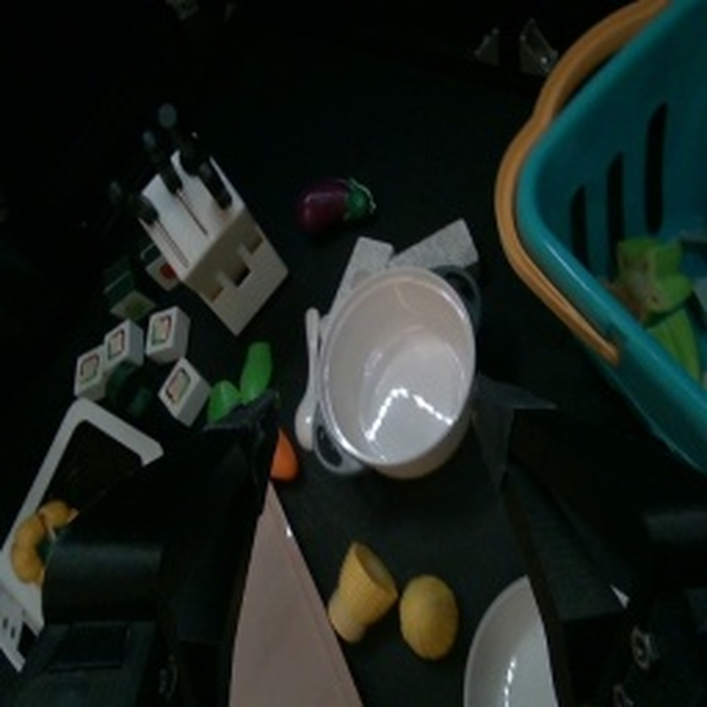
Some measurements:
How far into the scene is the purple eggplant, counting from the camera?
42.9 centimeters
Measure longest side of the purple eggplant.
7.3 centimeters
Give an estimate of the distance between the knife block at pixel (216, 244) and the white pot at pixel (401, 374).
17.4 centimeters
